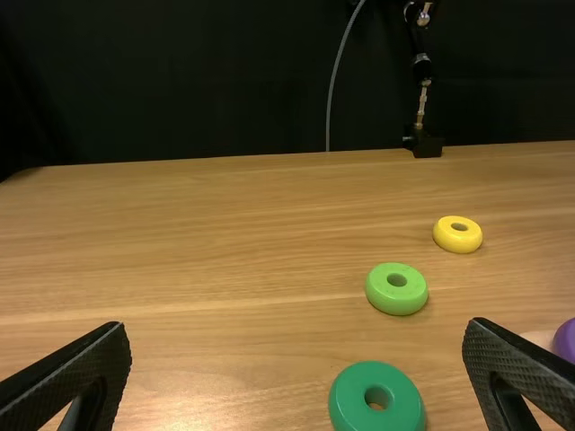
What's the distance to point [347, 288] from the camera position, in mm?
about 320 mm
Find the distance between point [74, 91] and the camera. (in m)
about 0.61 m
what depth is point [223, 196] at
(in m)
about 0.48 m
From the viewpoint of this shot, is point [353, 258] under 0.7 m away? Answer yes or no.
yes
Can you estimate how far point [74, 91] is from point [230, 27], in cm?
about 30 cm
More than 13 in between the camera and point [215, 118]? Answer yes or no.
yes
